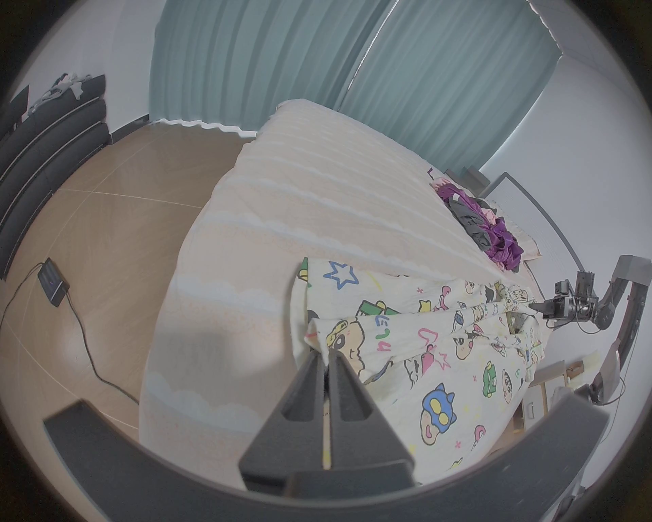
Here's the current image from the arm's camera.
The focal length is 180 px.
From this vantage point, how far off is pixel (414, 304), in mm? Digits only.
146
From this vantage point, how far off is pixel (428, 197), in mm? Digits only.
456
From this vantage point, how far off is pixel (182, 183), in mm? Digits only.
675
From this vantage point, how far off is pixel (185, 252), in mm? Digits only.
130
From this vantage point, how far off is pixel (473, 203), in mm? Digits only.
502
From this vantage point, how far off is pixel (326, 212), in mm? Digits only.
204
